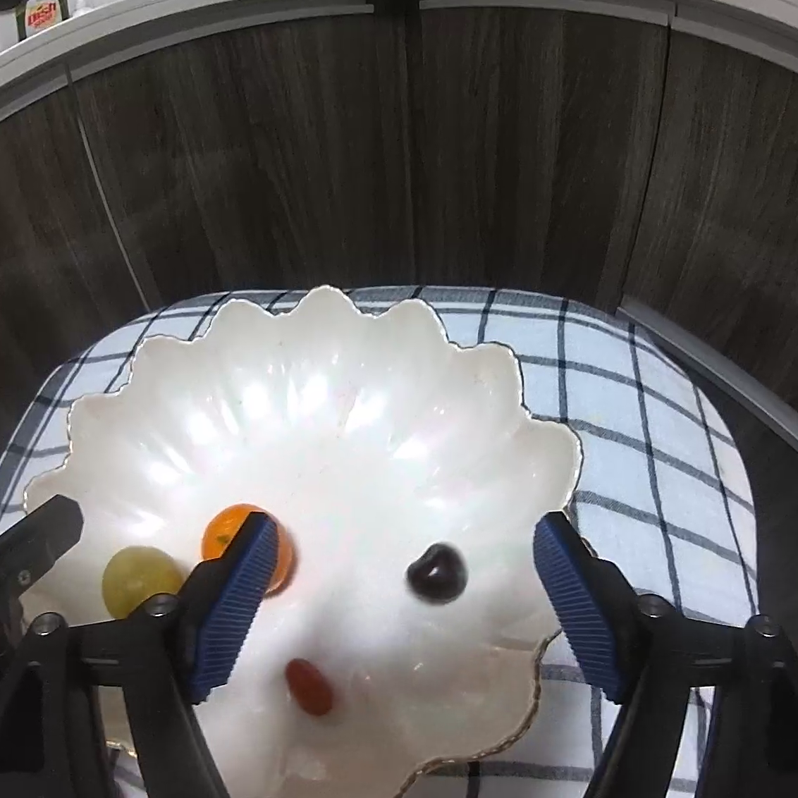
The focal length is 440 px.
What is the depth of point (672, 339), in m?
0.414
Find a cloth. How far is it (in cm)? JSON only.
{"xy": [646, 421], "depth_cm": 26.3}
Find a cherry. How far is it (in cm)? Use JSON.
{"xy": [436, 572], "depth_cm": 18.6}
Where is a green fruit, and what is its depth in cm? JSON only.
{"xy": [136, 579], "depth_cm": 16.3}
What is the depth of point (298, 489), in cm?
24.6
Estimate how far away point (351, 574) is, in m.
0.209
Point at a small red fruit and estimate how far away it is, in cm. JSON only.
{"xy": [309, 686], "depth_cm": 15.8}
